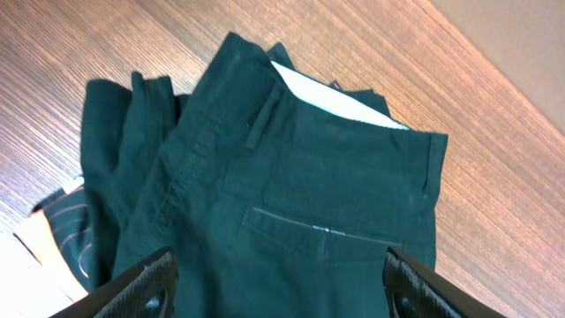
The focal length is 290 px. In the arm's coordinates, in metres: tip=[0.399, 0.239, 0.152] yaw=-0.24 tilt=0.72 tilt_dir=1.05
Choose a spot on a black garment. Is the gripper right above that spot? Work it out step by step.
Black garment: at (287, 188)
Spot straight below the gripper: (238, 238)
Offset right in the image ≈ 0.044 m
Offset up in the image ≈ 0.046 m
Image right, in the arm's axes = (cos(yaw), sin(yaw)) = (cos(-0.24), sin(-0.24)) = (0.971, -0.238)
Image up, in the arm's axes = (-sin(yaw), cos(yaw)) = (0.238, 0.971)
Move = offset right · image right + offset up · image up = 0.044 · (0.971, -0.238) + 0.046 · (0.238, 0.971) = (0.054, 0.034) m
New position = tip + move = (0.399, 0.239) + (0.054, 0.034) = (0.453, 0.273) m
Distance to move = √(0.054² + 0.034²) = 0.064 m
Lined up (within 0.02 m)? 0.064 ≥ 0.02, so no
